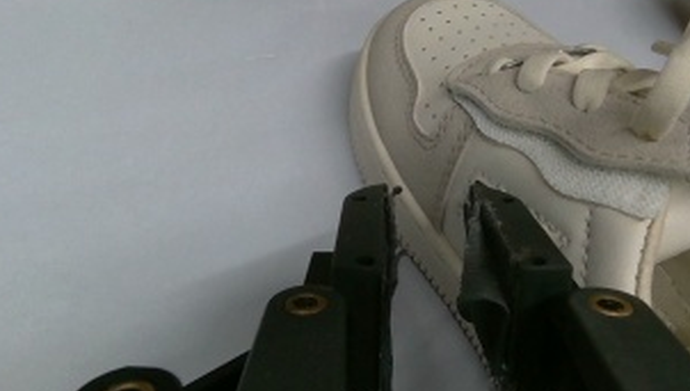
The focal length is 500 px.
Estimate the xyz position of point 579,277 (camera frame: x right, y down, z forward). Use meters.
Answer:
(0.040, 0.014, 0.082)

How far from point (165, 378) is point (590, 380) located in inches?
2.10

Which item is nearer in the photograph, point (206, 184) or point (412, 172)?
point (412, 172)

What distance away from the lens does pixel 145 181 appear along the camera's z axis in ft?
0.482

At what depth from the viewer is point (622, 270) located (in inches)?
3.32

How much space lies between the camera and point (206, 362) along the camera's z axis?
0.405 ft

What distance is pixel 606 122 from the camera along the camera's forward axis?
0.098m

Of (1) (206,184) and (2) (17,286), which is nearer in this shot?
(2) (17,286)

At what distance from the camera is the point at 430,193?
110 mm

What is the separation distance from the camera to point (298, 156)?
15.9cm

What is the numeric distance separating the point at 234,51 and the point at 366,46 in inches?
1.98

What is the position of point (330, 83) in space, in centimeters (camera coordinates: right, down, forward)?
(-0.5, -4.0, 17.7)

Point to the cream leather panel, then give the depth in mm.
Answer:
(576, 232), 86 mm

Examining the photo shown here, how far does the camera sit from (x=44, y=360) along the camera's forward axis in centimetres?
11.9

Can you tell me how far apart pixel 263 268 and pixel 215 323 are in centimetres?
1.9

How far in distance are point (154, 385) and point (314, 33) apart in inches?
6.01

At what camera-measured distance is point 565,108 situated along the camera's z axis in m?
0.102

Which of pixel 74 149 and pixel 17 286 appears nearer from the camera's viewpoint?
pixel 17 286
